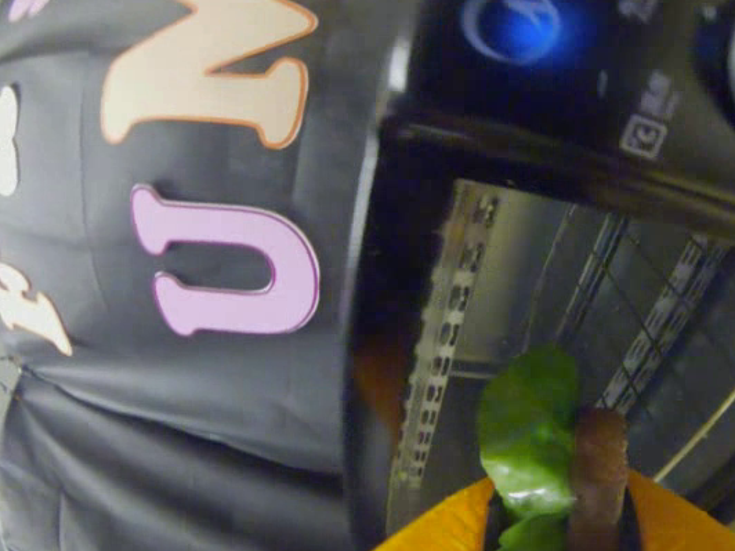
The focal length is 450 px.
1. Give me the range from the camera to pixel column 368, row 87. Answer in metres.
0.504
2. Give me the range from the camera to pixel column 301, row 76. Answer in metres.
0.499
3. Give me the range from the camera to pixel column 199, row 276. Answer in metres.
0.690
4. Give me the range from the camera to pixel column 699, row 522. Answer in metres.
0.071
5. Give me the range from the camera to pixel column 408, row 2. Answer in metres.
0.432
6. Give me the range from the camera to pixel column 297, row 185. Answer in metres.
0.590
